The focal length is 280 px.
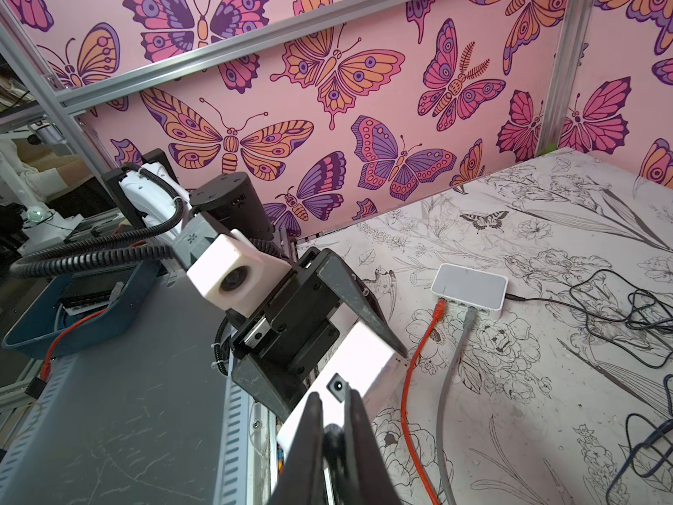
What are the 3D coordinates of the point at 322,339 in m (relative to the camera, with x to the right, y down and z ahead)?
(-0.012, 0.069, 0.242)

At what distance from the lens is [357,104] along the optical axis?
0.611 metres

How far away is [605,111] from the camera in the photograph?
0.614 metres

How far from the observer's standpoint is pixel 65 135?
0.506 metres

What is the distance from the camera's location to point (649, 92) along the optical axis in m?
0.536

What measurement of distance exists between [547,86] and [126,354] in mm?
1079

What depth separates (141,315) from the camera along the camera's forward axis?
620 millimetres

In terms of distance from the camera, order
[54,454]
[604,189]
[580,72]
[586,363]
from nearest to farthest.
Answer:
[586,363], [54,454], [604,189], [580,72]

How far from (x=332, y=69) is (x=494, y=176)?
0.441 meters

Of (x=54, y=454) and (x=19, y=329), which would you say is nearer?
(x=54, y=454)

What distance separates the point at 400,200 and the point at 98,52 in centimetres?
68.5

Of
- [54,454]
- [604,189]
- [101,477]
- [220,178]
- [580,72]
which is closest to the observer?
[220,178]

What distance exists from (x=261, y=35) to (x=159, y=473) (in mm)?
656

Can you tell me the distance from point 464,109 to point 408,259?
0.381 metres

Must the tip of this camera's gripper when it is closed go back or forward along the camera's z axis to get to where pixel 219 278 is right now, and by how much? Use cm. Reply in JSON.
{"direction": "forward", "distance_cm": 5.7}

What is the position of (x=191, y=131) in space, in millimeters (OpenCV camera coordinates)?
(-298, -232, 572)

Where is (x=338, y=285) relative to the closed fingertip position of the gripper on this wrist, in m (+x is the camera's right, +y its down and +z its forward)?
(0.004, -0.027, 0.104)

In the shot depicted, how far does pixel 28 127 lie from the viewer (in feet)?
2.164

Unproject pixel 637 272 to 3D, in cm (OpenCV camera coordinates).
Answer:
(44.9, 2.7, 43.4)

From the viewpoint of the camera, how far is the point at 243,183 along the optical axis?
0.817ft

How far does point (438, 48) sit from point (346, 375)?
0.668m

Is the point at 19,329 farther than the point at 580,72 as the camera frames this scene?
No

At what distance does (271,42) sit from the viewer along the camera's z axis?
0.499 meters

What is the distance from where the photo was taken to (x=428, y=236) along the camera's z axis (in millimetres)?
594

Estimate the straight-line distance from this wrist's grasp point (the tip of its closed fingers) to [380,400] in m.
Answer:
0.058

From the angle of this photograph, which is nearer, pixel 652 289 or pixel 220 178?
pixel 220 178

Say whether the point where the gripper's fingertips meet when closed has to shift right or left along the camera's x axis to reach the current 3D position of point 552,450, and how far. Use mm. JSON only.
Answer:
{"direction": "right", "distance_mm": 234}
